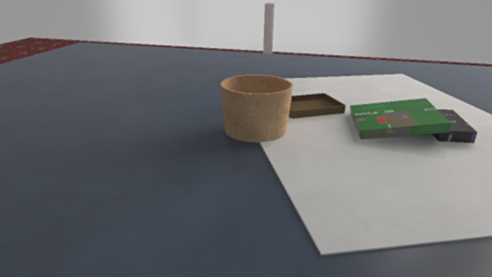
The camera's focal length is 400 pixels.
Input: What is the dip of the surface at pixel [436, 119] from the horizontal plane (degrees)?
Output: 8 degrees
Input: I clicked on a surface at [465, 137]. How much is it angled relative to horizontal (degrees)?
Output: 90 degrees
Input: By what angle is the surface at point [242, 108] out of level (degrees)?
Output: 85 degrees
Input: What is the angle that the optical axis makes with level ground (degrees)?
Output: 23 degrees
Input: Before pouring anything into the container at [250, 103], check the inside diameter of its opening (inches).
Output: 2.8 inches
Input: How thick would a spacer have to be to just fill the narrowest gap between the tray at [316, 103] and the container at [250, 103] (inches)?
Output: 0.9 inches
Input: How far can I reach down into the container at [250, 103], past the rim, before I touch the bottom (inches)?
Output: 1.9 inches
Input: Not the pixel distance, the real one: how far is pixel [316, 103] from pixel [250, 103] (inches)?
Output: 6.4 inches
